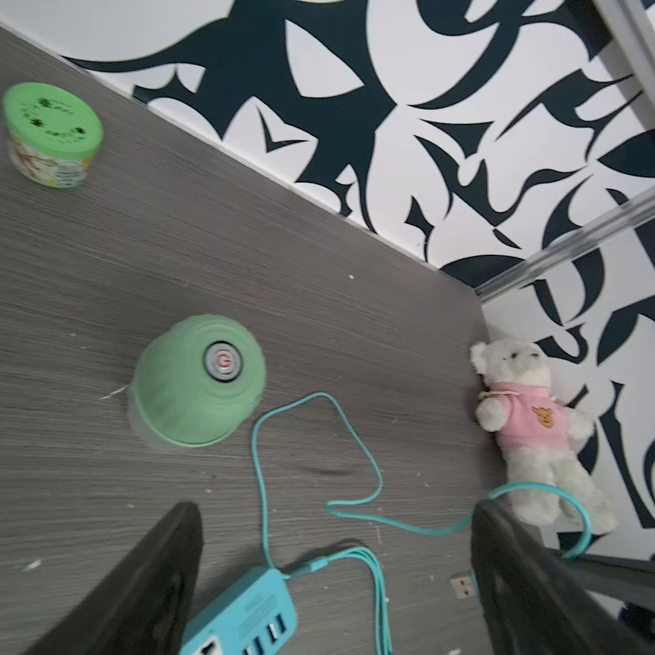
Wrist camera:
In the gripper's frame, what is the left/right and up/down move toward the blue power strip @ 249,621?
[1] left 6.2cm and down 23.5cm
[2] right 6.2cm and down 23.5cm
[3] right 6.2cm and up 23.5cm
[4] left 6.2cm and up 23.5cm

[1] left 6.2cm and down 23.5cm

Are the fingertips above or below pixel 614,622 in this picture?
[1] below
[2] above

[2] above

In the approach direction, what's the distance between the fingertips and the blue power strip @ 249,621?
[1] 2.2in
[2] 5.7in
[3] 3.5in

[3] 3.5in

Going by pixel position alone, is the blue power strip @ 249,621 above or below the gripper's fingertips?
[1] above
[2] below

[2] below

